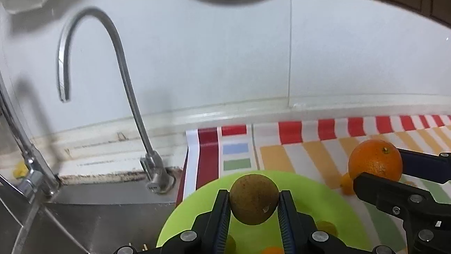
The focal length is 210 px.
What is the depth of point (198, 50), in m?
0.291
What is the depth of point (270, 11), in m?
0.270
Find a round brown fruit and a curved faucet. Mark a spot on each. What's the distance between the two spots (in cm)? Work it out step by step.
Round brown fruit: pixel (253, 195), depth ~ 10.1 cm
Curved faucet: pixel (160, 181), depth ~ 27.7 cm
Gap in the image plane ~ 13.4 cm
Depth gap = 27.7 - 10.1 = 17.6 cm
Straight-line distance = sqrt(gap in the image plane**2 + depth gap**2) = sqrt(13.4**2 + 17.6**2) = 22.1 cm
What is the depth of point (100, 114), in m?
0.318
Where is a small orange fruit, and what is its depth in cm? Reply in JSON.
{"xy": [377, 157], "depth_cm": 11.9}
